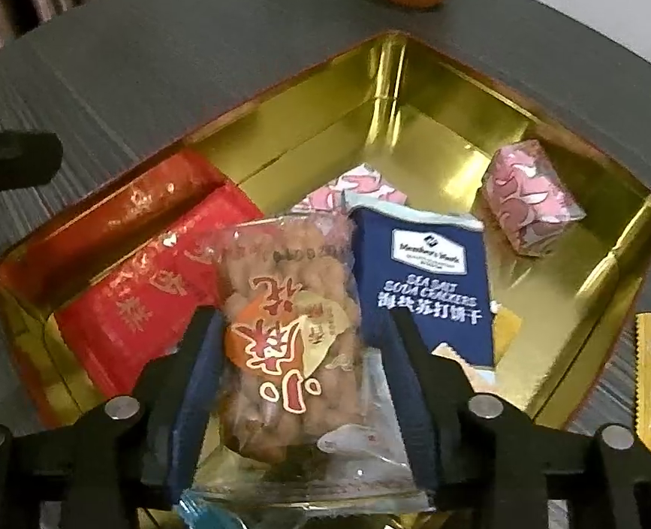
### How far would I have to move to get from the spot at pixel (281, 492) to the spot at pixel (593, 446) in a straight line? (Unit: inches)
3.1 in

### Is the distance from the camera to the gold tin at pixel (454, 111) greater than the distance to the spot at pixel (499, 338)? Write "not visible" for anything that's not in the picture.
yes

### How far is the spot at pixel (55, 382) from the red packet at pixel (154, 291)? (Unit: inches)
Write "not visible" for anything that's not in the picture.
2.2 in

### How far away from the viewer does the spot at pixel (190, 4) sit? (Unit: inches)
13.4 in

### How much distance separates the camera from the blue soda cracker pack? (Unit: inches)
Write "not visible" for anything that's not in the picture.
6.4 in

